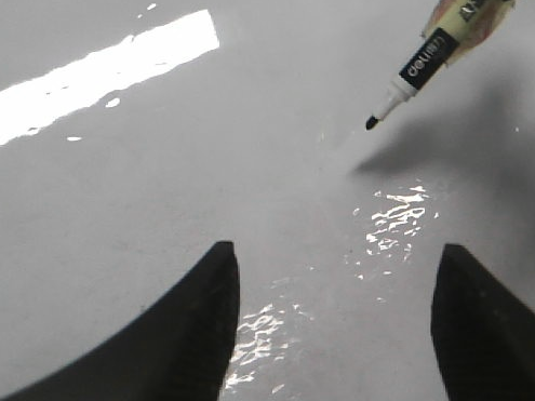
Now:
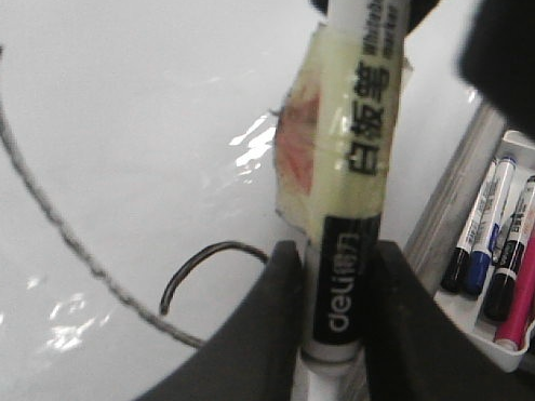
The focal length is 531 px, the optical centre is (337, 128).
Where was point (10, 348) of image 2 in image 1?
[332, 287]
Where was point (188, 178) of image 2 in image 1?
[421, 210]
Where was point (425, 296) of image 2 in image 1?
on the gripper
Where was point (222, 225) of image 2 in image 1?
[440, 243]
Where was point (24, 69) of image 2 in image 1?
[339, 134]
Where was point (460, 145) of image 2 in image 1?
out of view
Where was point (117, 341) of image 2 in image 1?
[382, 298]
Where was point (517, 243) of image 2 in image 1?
out of view
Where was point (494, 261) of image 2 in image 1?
out of view
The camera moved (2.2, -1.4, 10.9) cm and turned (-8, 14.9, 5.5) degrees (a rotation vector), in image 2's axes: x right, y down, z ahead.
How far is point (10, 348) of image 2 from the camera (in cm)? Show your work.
Same point in image 1: (332, 287)
Lens distortion: small
With the camera's turn undone = (332, 287) rotated by (8, -14.9, -5.5) degrees = (205, 219)
Shift in x = 205 - 10 = 195 px
Pixels from centre = 205 - 337 = -132 px
Depth = (focal length * move right - pixels from centre * move ahead) / shift = (531 * 2.2 - (-132) * 10.9) / 195 = (1168.2 - (-1438.8)) / 195 = 2607 / 195 = 13.4 cm
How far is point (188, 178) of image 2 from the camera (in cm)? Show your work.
Same point in image 1: (421, 210)
Lens distortion: small
With the camera's turn undone = (421, 210) rotated by (8, -14.9, -5.5) degrees = (286, 133)
Shift in x = 286 - 188 = 98 px
Pixels from centre = 286 - 337 = -51 px
Depth = (focal length * move right - pixels from centre * move ahead) / shift = (531 * 2.2 - (-51) * 10.9) / 98 = (1168.2 - (-555.9)) / 98 = 1724.1 / 98 = 17.6 cm
